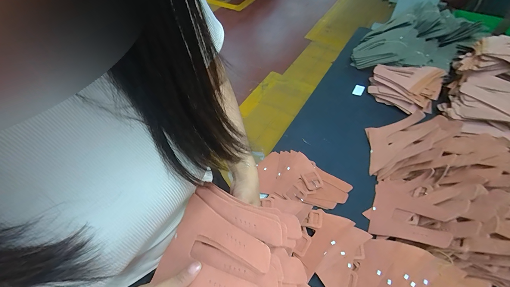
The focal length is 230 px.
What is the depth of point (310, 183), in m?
0.60
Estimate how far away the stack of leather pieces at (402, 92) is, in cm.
74.9
